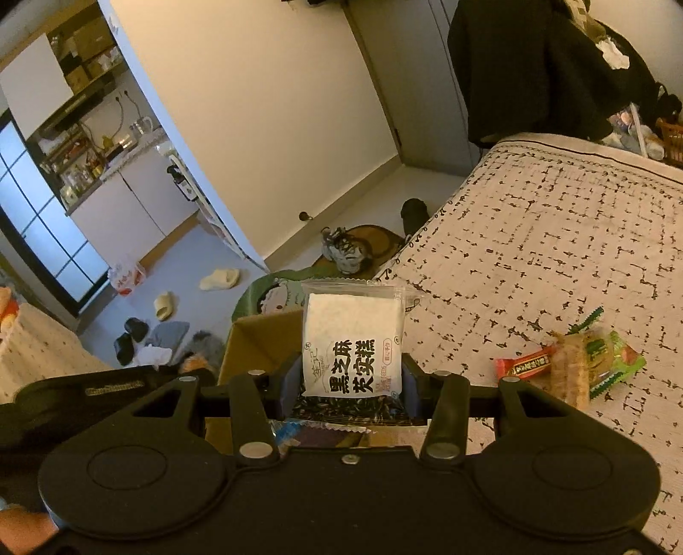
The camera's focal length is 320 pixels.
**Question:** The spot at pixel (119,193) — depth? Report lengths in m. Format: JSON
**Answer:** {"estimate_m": 1.7}

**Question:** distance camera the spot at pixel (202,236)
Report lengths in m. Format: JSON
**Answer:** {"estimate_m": 1.9}

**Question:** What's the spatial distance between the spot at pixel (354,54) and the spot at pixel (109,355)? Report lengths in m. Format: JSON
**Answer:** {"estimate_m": 2.1}

